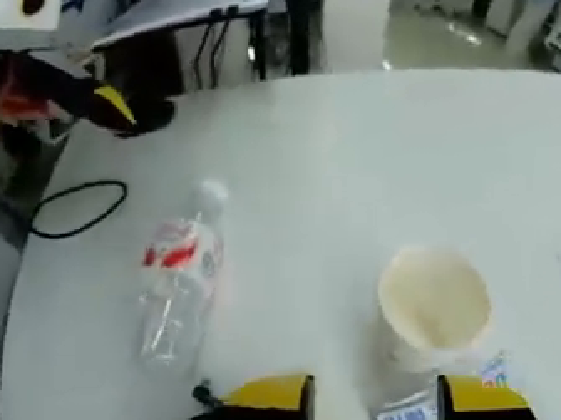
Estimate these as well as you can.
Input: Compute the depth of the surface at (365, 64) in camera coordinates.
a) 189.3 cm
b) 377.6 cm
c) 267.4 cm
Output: a
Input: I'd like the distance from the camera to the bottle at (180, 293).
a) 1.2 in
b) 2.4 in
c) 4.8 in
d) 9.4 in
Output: d
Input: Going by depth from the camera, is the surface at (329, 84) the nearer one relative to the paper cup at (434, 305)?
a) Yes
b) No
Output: b
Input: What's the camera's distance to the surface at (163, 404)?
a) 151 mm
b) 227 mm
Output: b
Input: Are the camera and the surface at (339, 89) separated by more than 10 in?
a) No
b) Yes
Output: b
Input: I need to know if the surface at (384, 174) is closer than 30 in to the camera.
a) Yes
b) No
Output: a
